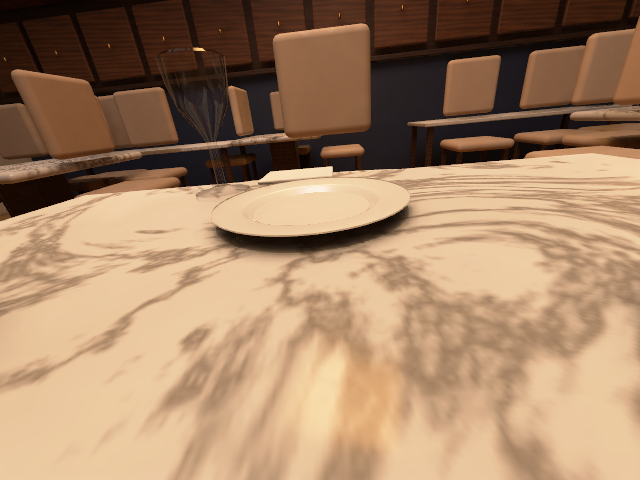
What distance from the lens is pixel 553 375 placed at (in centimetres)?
11.9

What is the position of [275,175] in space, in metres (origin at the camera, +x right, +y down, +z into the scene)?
(-0.102, -0.148, 0.607)

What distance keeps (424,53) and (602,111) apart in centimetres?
239.7

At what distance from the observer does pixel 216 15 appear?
3392 mm

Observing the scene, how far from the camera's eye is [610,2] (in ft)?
10.402

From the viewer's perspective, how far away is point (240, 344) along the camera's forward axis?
15.3 cm

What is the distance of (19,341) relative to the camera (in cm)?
17.3

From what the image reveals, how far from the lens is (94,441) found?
11.0 cm

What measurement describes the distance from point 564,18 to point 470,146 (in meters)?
2.481

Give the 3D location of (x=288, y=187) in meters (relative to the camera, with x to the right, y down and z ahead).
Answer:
(-0.053, -0.088, 0.446)

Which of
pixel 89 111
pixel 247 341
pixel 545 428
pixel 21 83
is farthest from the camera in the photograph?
pixel 89 111

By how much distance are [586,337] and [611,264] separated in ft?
0.320

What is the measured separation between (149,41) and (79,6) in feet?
3.204

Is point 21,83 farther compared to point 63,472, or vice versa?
point 21,83

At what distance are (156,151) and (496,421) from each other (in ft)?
11.432

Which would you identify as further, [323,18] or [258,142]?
[323,18]

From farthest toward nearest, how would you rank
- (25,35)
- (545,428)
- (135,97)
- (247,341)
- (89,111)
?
1. (25,35)
2. (135,97)
3. (89,111)
4. (247,341)
5. (545,428)

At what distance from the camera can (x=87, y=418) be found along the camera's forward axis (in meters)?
0.120

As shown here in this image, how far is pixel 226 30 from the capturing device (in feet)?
11.326

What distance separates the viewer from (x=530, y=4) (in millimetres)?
3211

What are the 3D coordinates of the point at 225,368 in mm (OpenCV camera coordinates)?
(-49, 67, 138)

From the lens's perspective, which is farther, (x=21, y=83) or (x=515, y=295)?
(x=21, y=83)

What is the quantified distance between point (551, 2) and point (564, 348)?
16.402 ft
